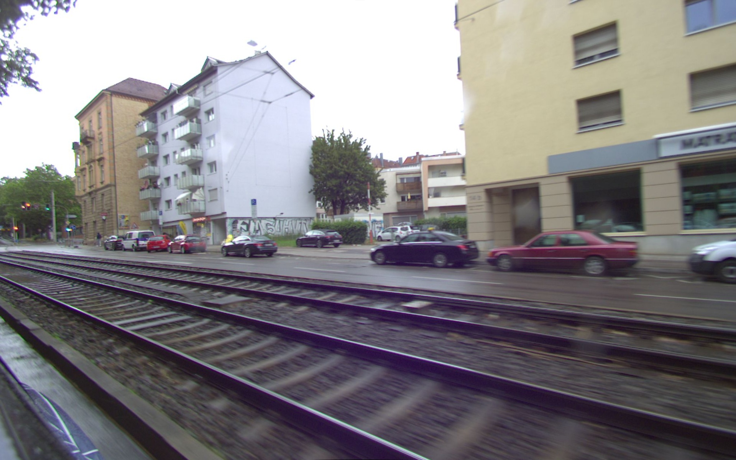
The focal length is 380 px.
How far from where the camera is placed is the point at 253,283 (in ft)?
34.7

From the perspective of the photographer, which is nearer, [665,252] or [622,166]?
[665,252]

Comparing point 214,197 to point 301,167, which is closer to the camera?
point 214,197

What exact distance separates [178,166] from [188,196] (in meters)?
4.33

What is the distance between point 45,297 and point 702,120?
20.7 metres

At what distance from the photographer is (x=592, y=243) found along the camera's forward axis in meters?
11.9

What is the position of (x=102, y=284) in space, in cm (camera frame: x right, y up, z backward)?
(-712, -148, -1049)

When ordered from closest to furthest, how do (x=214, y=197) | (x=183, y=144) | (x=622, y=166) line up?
(x=622, y=166), (x=214, y=197), (x=183, y=144)

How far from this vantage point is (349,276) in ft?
37.6

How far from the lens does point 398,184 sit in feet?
185

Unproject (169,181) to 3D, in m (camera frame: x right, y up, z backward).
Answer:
(-23.75, 5.64, -47.04)

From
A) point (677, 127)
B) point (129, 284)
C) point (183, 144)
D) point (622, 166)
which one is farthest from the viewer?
point (183, 144)

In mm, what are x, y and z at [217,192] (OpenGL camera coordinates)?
(-14684, 3566, -38658)

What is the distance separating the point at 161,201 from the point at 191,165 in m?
9.12

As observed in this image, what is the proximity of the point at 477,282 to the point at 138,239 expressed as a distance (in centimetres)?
3642

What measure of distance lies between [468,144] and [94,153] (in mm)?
55671

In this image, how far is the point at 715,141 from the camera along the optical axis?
13.6m

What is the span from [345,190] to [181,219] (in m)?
19.5

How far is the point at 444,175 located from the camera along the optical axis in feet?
175

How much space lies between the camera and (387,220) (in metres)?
58.2

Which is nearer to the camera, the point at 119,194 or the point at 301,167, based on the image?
the point at 301,167

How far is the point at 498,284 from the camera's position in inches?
362

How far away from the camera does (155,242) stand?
34143 millimetres
